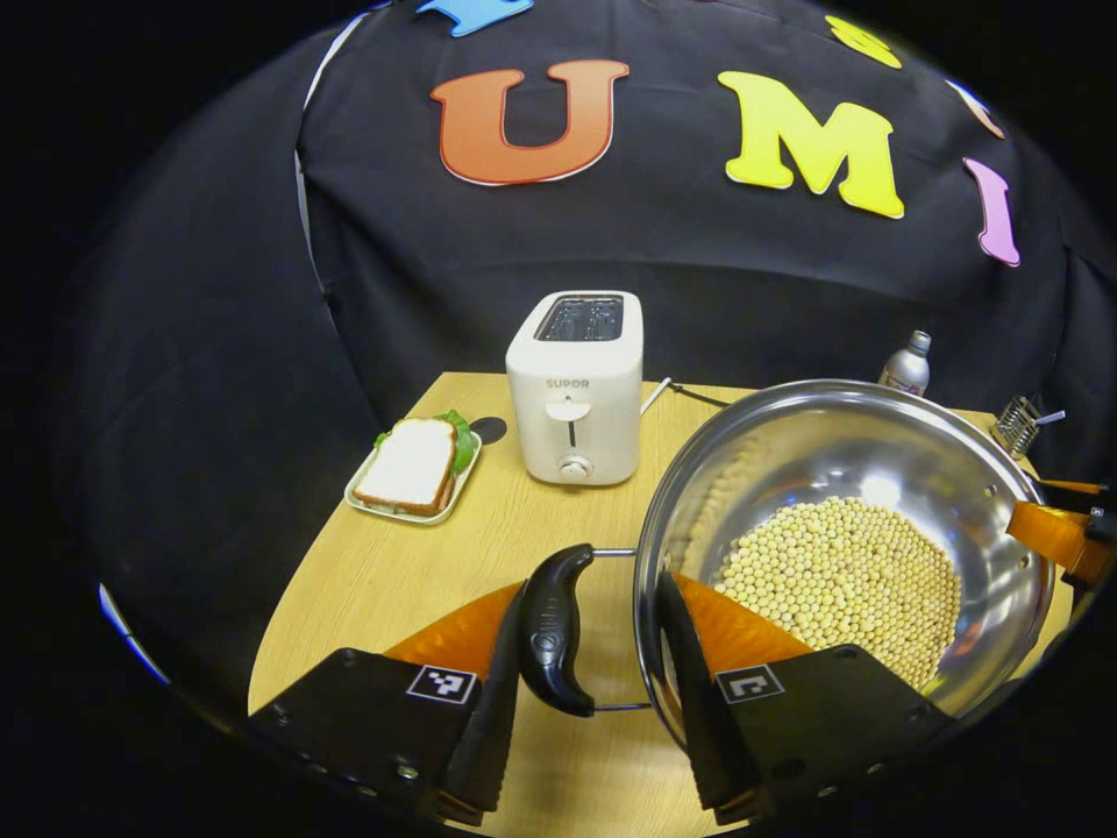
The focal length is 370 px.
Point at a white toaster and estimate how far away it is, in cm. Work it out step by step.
Pixel: (576, 347)
Opposite edges: (510, 388), (640, 388)
Apparent size = 640 − 510 = 130 px
True size ≈ 11.1 cm
Depth = focal length × true size / apparent size = 370 × 11.1 / 130 = 31.6 cm
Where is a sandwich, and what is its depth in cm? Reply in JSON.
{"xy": [426, 449], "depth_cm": 37.1}
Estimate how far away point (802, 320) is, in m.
0.571
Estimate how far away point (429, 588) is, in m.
0.278
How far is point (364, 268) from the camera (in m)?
0.500
